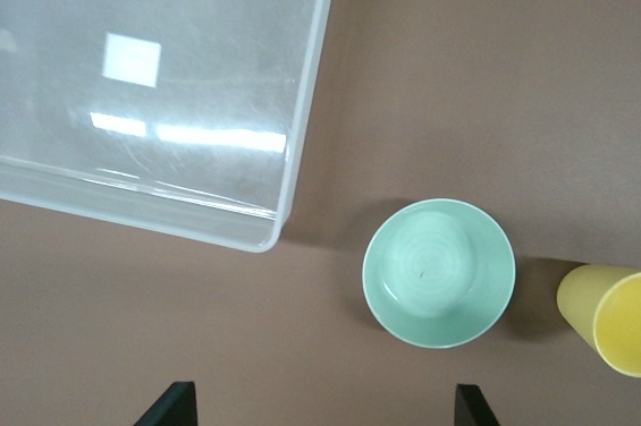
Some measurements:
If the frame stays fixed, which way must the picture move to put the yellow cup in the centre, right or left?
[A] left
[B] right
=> A
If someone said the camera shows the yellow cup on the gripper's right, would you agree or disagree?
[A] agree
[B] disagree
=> A
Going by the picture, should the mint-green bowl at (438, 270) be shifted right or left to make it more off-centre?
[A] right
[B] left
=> A
